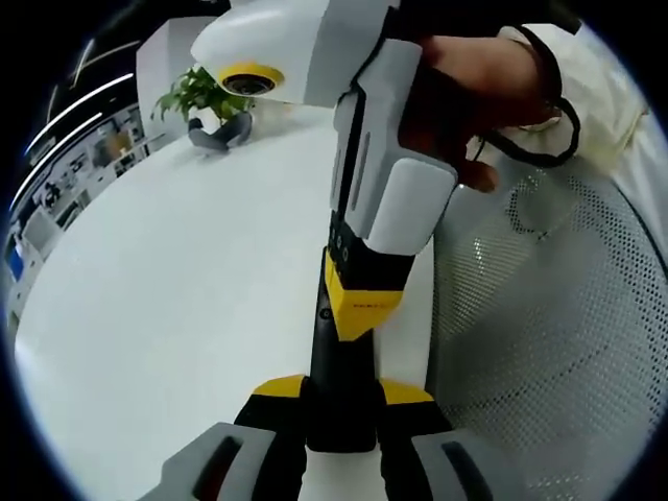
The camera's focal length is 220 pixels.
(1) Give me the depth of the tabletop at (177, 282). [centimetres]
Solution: From the lens, the tabletop at (177, 282) is about 17.0 cm away.
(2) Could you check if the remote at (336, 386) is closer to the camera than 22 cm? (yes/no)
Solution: yes
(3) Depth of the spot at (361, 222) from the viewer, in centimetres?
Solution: From the viewpoint of this photo, the spot at (361, 222) is 6.8 cm away.
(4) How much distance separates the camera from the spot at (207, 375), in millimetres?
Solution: The range from the camera to the spot at (207, 375) is 119 mm.
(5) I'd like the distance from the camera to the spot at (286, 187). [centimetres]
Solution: The spot at (286, 187) sits 28.4 cm from the camera.
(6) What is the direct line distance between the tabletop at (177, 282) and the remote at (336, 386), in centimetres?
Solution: Between the tabletop at (177, 282) and the remote at (336, 386), the distance is 17.8 cm.
